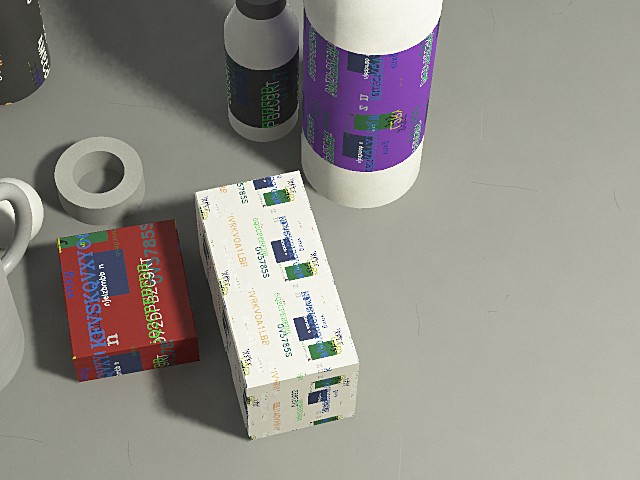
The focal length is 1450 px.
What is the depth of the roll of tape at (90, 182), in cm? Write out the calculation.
Real size: about 5.3 cm
Opposite edges: (57, 190), (142, 171)
Size in pixels = sqrt((142 - 57)^2 + (190 - 171)^2) = 87 px
Depth = focal length * real size / size in pixels = 1450 * 5.3 / 87 = 88.3 cm
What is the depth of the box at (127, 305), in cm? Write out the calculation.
Real size: about 8.6 cm
Opposite edges: (115, 229), (138, 371)
Size in pixels = sqrt((138 - 115)^2 + (371 - 229)^2) = 144 px
Depth = focal length * real size / size in pixels = 1450 * 8.6 / 144 = 86.6 cm
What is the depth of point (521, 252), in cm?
89.1
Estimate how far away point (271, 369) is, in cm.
76.9
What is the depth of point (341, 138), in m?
0.848
